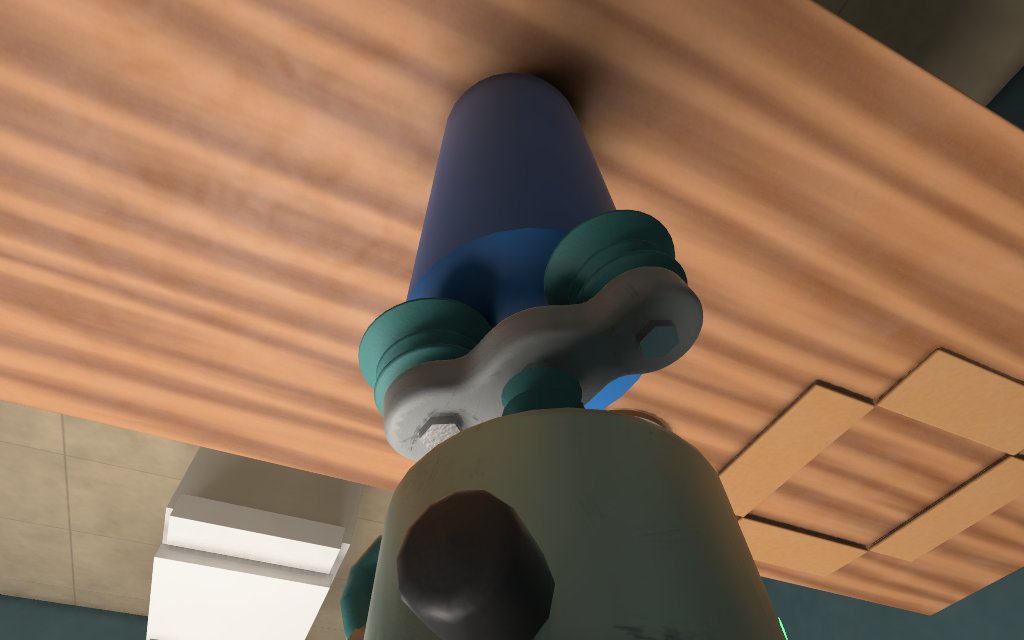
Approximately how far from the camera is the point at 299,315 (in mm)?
351

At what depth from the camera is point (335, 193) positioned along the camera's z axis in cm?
30.2

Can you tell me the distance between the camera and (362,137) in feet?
0.929

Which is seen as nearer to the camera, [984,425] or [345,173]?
[345,173]

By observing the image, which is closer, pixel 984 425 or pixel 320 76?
pixel 320 76

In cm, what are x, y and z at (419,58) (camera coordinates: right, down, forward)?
(-4.5, -12.8, 26.1)

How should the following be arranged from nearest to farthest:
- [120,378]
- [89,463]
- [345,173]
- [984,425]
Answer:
[345,173] < [120,378] < [984,425] < [89,463]

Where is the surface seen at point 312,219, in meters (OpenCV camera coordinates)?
(-0.116, -0.059, 0.311)

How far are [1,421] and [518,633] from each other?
2.170 m

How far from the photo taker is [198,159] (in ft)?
0.944

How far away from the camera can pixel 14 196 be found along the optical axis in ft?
0.975

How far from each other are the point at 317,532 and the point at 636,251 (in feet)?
4.546

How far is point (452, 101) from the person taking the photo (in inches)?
10.78

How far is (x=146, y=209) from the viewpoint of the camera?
304 millimetres

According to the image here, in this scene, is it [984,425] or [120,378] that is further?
[984,425]

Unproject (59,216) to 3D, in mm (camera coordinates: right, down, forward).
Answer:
(-259, -59, 305)

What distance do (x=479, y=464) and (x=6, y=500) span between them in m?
2.506

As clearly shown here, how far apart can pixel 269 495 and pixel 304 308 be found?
1.242 meters

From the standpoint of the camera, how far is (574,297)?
0.119 m

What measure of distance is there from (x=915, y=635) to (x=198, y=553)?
4.852 ft

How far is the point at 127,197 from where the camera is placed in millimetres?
299

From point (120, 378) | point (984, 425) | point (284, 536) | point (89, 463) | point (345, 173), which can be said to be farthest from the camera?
point (89, 463)

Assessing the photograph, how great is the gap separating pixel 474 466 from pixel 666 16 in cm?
26.1
